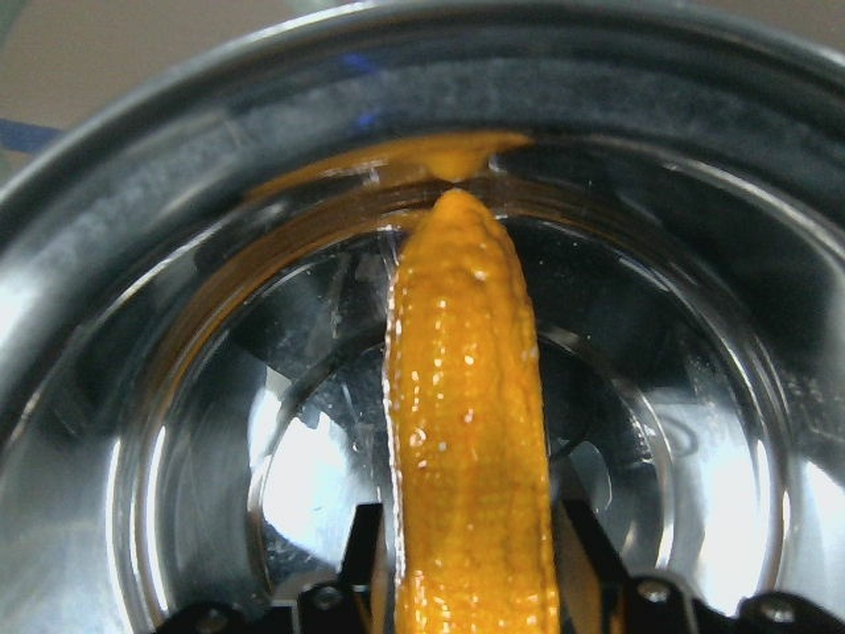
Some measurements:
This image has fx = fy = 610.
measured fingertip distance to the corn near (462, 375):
4.5 cm
